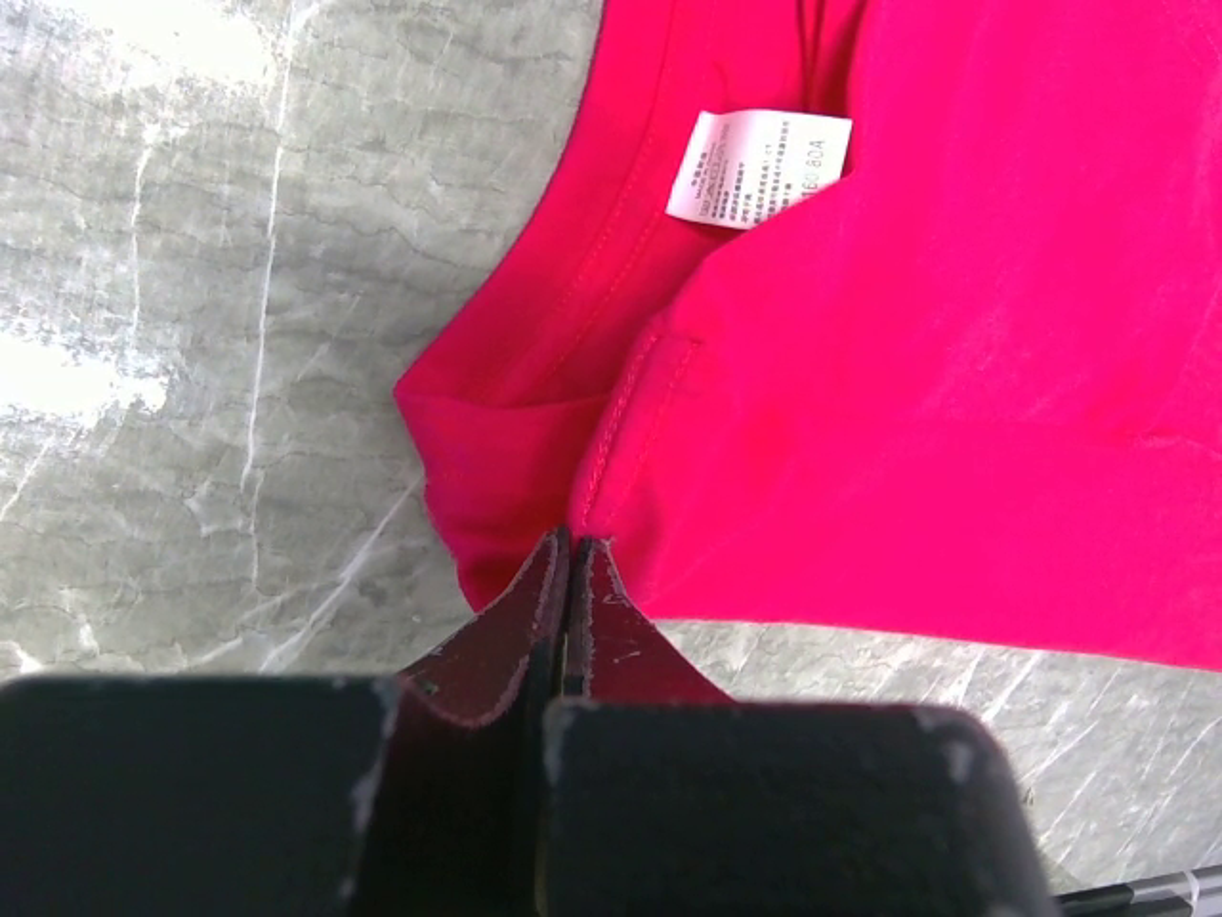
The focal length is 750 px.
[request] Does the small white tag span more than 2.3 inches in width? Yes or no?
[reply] no
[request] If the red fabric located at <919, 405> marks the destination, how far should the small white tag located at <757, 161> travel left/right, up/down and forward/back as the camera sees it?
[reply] right: 2.5 inches, down: 2.0 inches and forward: 2.4 inches
